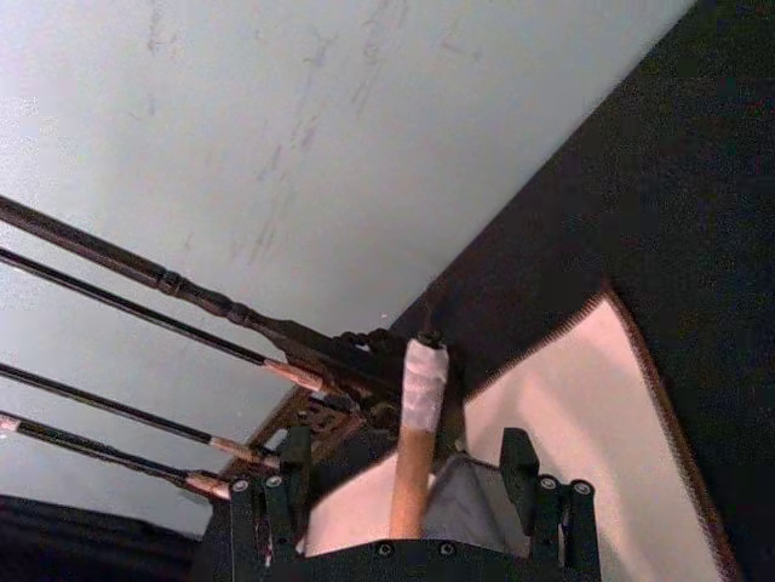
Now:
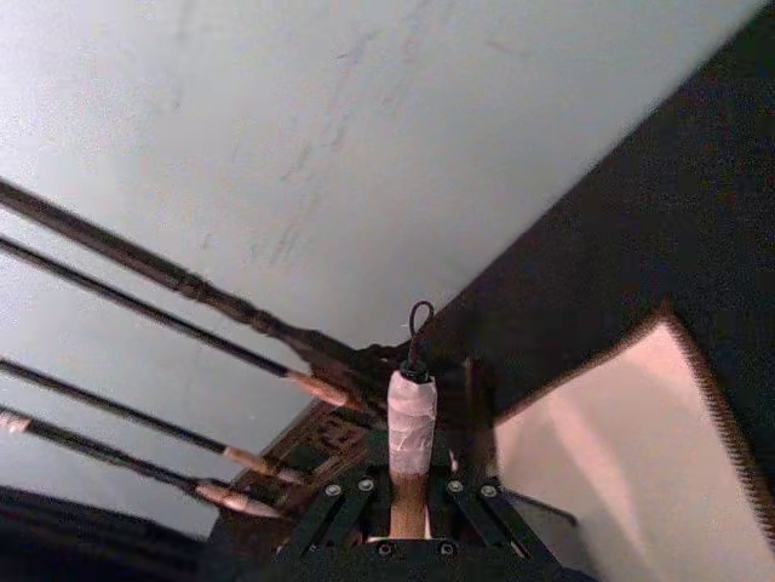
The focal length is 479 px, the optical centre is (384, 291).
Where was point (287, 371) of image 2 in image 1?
[264, 360]
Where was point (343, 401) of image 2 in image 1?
[318, 387]
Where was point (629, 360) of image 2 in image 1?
[578, 335]
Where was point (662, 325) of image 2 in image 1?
[605, 301]
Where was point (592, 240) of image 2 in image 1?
[548, 227]
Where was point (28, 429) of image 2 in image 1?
[19, 430]
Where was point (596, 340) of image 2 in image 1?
[551, 319]
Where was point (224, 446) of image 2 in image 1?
[210, 437]
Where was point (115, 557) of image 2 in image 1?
[112, 557]
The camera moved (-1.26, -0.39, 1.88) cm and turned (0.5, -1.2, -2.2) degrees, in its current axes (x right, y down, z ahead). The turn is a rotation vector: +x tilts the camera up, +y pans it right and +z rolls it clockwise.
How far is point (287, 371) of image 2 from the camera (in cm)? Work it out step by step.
In image 1: (264, 360)
Lens distortion: small
Corrected for the turn = (264, 360) rotated by (-0.5, 1.2, 2.2) degrees = (272, 359)
Disparity in x = 272 - 287 = -15 px
Pixels from centre = 272 - 384 = -112 px
Depth = (focal length * move right - pixels from centre * move ahead) / disparity = (479 * (-1.26) - (-112) * 1.88) / (-15) = (-603.54 - (-210.56)) / (-15) = -392.98 / (-15) = 26.2 cm
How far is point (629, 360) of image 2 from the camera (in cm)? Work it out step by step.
In image 1: (578, 335)
Lens distortion: small
Corrected for the turn = (578, 335) rotated by (-0.5, 1.2, 2.2) degrees = (588, 347)
Disparity in x = 588 - 629 = -41 px
Pixels from centre = 588 - 384 = 204 px
Depth = (focal length * move right - pixels from centre * move ahead) / disparity = (479 * (-1.26) - 204 * 1.88) / (-41) = (-603.54 - 383.52) / (-41) = -987.06 / (-41) = 24.1 cm
